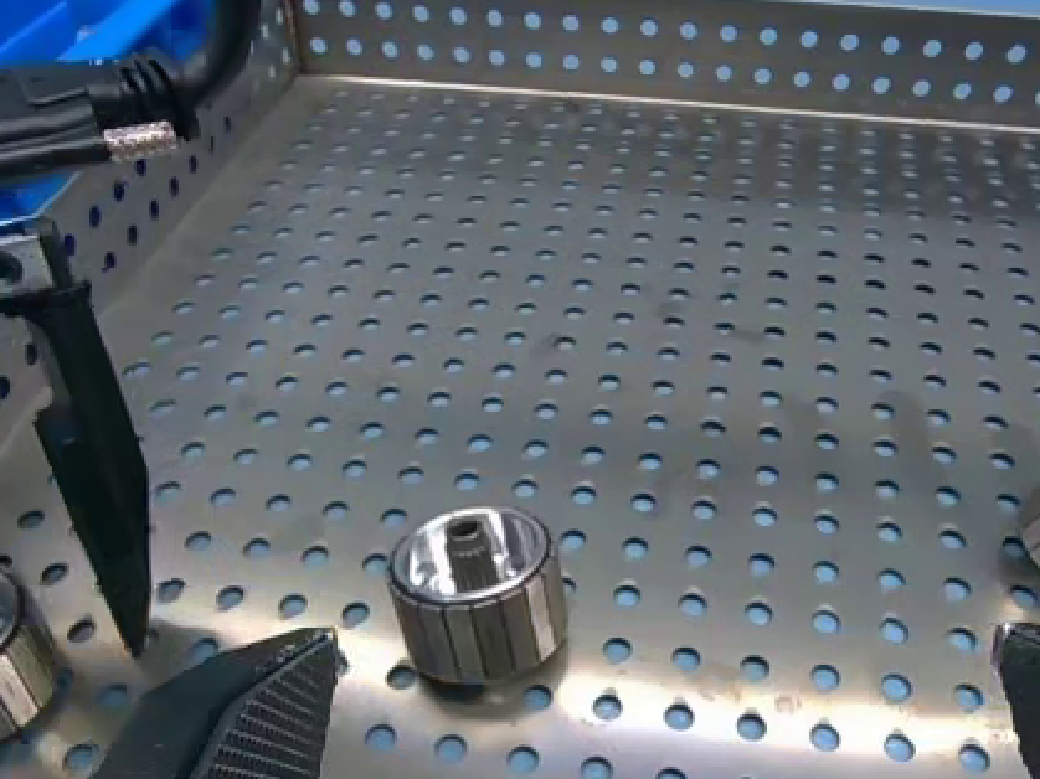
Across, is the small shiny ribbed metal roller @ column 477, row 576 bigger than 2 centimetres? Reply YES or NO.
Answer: YES
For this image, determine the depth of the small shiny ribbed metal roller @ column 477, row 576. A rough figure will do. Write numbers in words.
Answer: twenty-two centimetres
